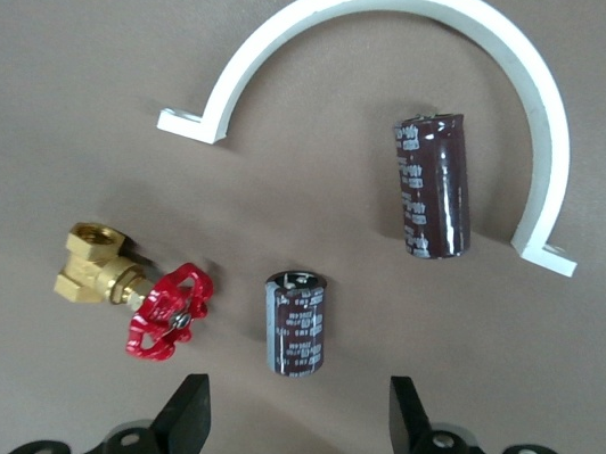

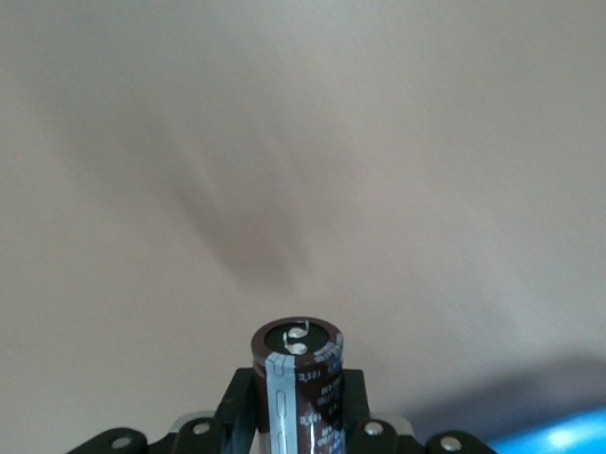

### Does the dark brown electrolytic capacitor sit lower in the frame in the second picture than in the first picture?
yes

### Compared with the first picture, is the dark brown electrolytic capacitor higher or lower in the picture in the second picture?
lower

